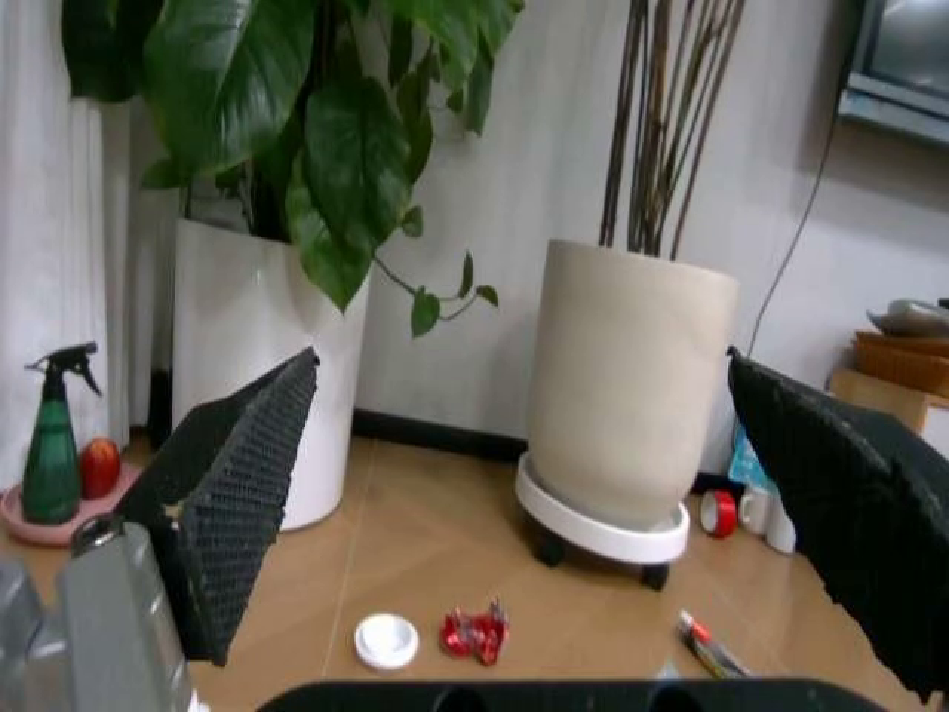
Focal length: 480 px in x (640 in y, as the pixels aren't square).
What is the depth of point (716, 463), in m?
1.445
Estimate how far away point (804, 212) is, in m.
1.426
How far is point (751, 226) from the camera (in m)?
1.423
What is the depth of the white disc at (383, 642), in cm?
69.4
